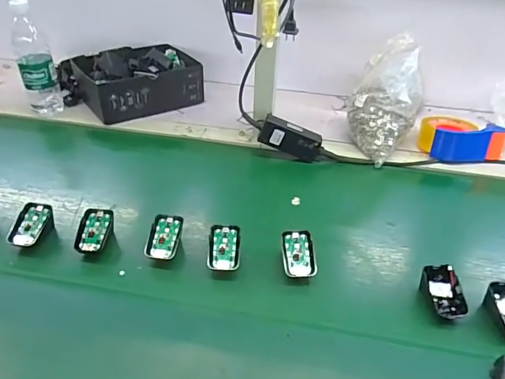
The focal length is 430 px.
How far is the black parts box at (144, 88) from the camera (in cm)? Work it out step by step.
Opposite edges: (80, 91), (202, 67)
Physical size ≈ 28.6 cm
Apparent size = √((202 - 80)² + (91 - 67)²) = 124 px
Distance = focal length · physical size / apparent size = 430 · 28.6 / 124 = 99.2 cm
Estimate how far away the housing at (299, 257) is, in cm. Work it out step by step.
Opposite edges: (299, 230), (299, 278)
Physical size ≈ 6.7 cm
Apparent size = 278 - 230 = 48 px
Distance = focal length · physical size / apparent size = 430 · 6.7 / 48 = 60.0 cm
